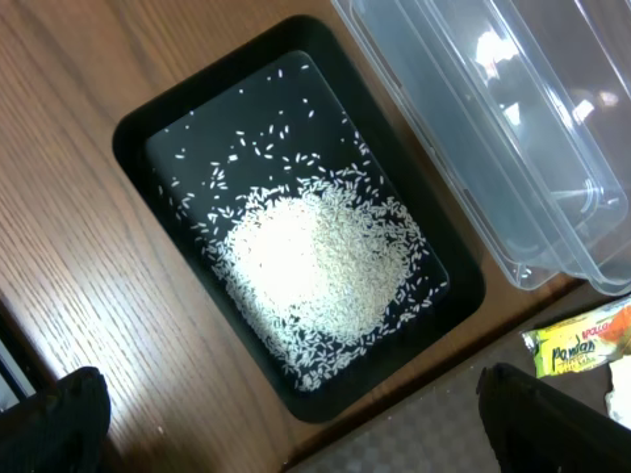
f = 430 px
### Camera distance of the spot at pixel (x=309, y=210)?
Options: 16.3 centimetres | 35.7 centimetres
35.7 centimetres

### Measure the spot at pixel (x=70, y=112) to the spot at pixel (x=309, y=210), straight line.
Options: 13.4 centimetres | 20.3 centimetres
20.3 centimetres

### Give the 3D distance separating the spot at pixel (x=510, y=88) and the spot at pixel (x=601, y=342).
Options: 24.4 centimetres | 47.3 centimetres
24.4 centimetres

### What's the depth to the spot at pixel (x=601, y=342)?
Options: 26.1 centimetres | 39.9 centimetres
39.9 centimetres

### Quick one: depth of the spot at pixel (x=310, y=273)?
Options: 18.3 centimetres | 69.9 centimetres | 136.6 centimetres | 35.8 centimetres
35.8 centimetres

